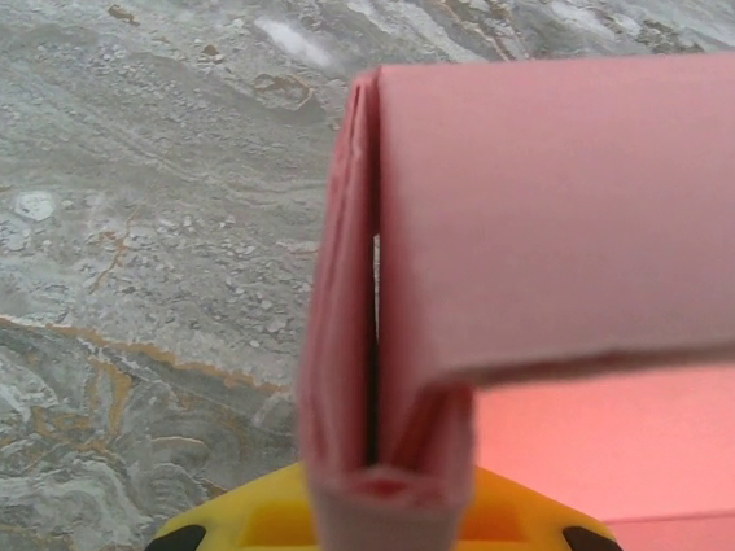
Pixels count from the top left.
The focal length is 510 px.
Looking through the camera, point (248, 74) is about 0.196 meters away.
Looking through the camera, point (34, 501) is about 0.131 meters away.
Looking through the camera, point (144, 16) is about 0.193 meters away.
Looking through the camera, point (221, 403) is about 0.152 meters away.
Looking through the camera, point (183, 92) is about 0.186 meters away.
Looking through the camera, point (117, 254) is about 0.159 meters away.
